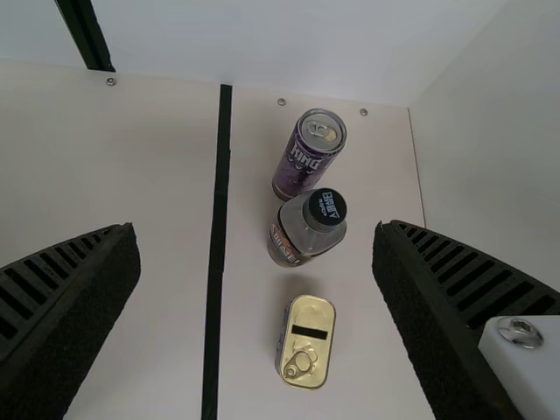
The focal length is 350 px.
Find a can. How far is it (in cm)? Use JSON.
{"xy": [318, 139], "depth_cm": 36.3}
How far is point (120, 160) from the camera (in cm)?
46.8
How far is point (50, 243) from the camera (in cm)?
41.7
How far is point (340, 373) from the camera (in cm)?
43.4
